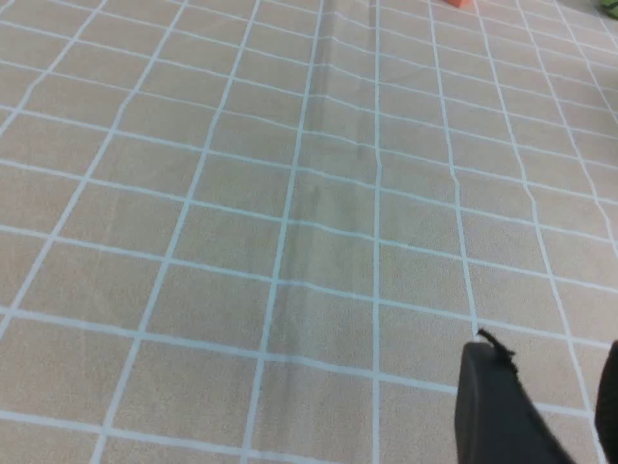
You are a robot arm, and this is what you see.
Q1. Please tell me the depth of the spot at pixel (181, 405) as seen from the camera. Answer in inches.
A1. 8.1

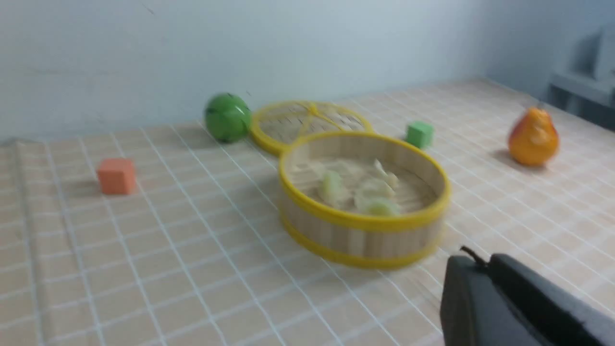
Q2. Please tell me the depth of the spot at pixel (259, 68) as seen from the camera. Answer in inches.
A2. 32.3

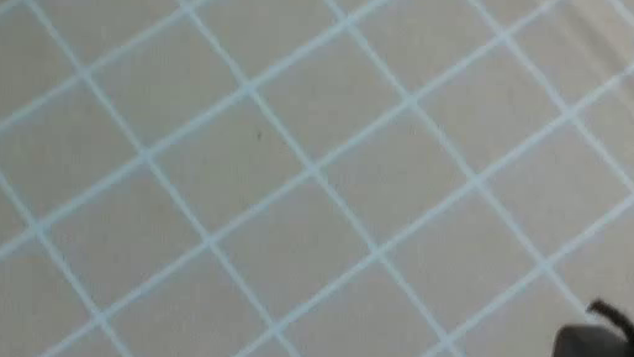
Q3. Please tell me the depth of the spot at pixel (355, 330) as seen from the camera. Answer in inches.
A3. 15.8

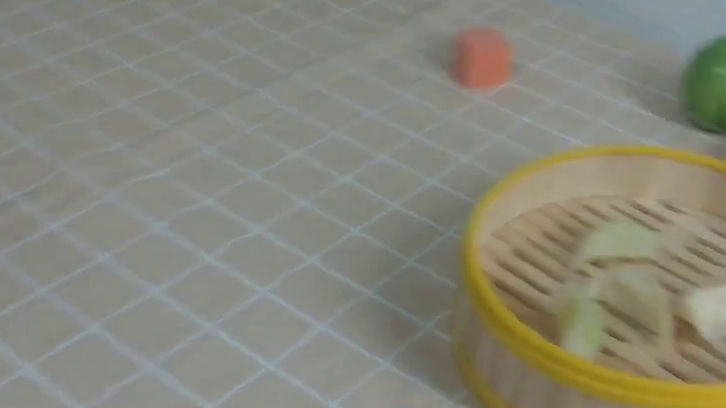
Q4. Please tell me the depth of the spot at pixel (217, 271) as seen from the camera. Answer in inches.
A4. 22.6

